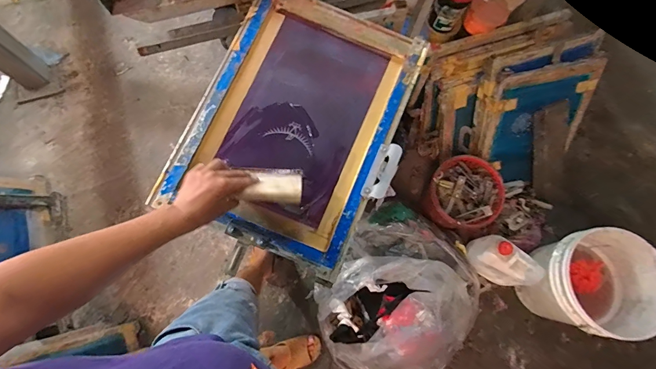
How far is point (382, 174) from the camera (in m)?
0.697
